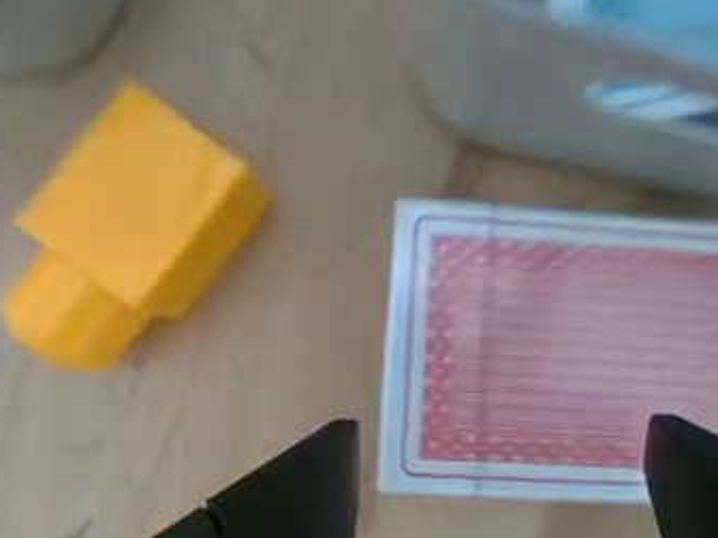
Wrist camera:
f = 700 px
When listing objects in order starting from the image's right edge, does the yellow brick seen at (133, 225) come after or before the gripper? after
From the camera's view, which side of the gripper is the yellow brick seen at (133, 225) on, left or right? left
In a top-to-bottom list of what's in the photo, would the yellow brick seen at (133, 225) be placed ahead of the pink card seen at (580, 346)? yes
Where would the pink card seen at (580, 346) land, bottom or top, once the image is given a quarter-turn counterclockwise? top
